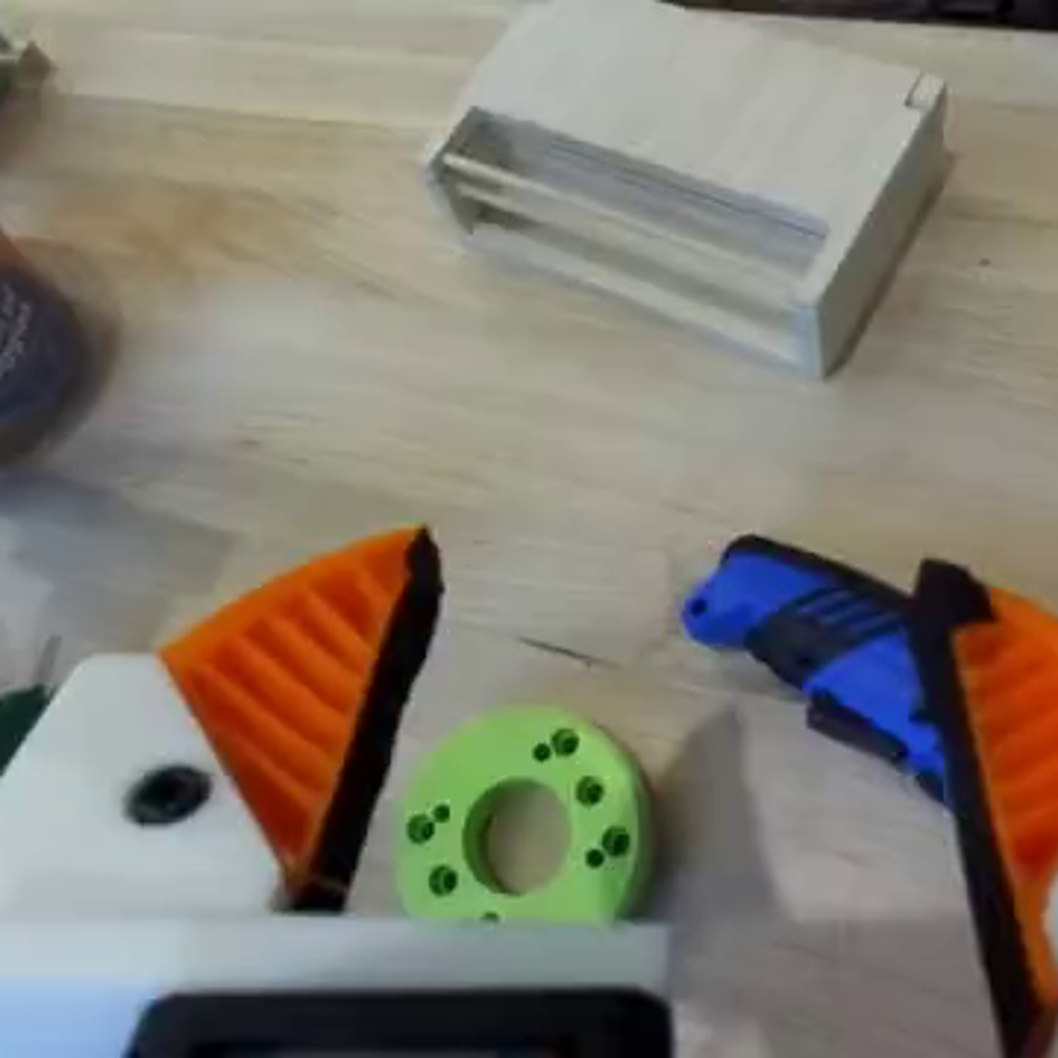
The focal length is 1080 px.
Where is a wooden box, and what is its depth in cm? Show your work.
Pixel: (692, 160)
Endpoints: (477, 73), (907, 240)
Apparent size = √((907 − 477)² + (240 − 73)²) = 461 px
Physical size ≈ 19.1 cm
Depth = focal length × physical size ÷ apparent size = 1080 × 19.1 ÷ 461 = 44.7 cm
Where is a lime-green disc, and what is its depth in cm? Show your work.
Pixel: (524, 747)
Endpoints: (401, 814), (648, 814)
Apparent size = 648 − 401 = 247 px
Physical size ≈ 8.6 cm
Depth = focal length × physical size ÷ apparent size = 1080 × 8.6 ÷ 247 = 37.6 cm
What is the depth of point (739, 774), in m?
0.373
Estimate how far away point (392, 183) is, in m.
0.508
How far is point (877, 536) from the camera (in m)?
0.396
